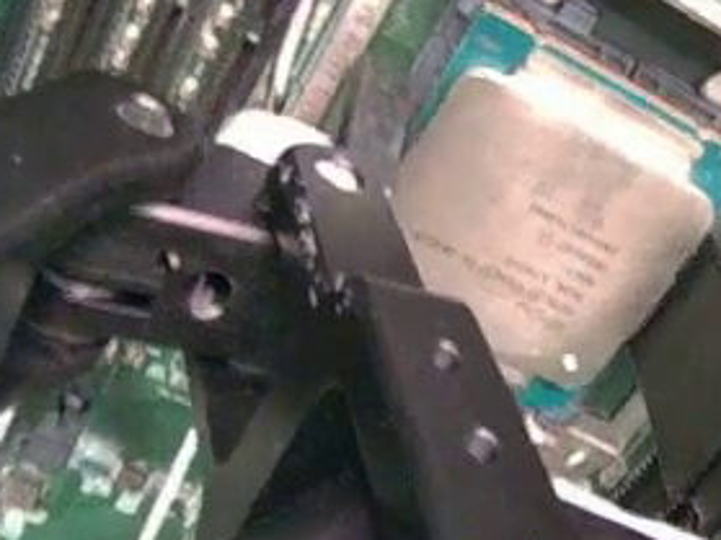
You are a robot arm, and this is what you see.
> Looking at this photo, what's the depth of the surface at (151, 158)? I need it in cm. A rough figure will do. Write numbers in words.
Ten centimetres
> What distance separates the surface at (285, 65) from the camera? I need it in cm. A rough figure will do. Write numbers in words.
Fourteen centimetres
> Which of the two, the surface at (158, 329) or the surface at (135, 474), is further from the camera?
The surface at (135, 474)
> The surface at (616, 450) — depth? I need it in cm. A rough figure will do. Write numbers in words.
Seventeen centimetres
> Estimate how far from the lens the surface at (174, 414) is. I need it in cm. A rough figure will do. Write numbers in words.
Eighteen centimetres
